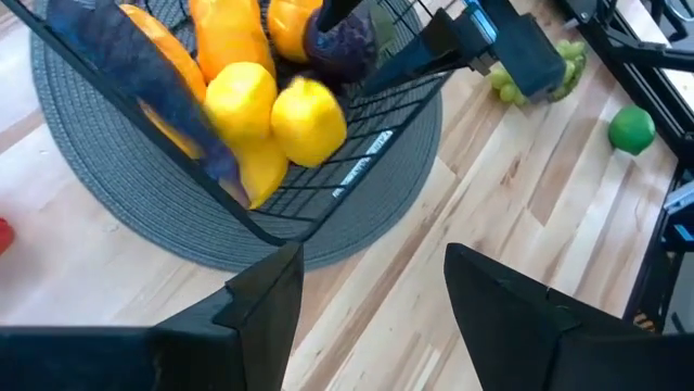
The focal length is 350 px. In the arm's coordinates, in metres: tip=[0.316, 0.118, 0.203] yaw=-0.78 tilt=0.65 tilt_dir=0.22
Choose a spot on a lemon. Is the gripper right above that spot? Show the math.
Lemon: pixel (242, 90)
Where the gripper would land: (267, 262)
Error right in the picture ~ -0.035 m
Error up in the picture ~ 0.114 m
Picture right, in the arm's axes = (cos(yaw), sin(yaw)) = (cos(-0.78), sin(-0.78)) = (0.711, -0.703)
Picture up, in the arm's axes = (-sin(yaw), cos(yaw)) = (0.703, 0.711)
Move = error right * picture right + error up * picture up = -0.035 * (0.711, -0.703) + 0.114 * (0.703, 0.711) = (0.055, 0.106) m
New position = tip + move = (0.316, 0.118) + (0.055, 0.106) = (0.371, 0.224) m
Distance to move = sqrt(0.055**2 + 0.106**2) = 0.119 m
Lined up (within 0.02 m)? 0.119 >= 0.02, so no
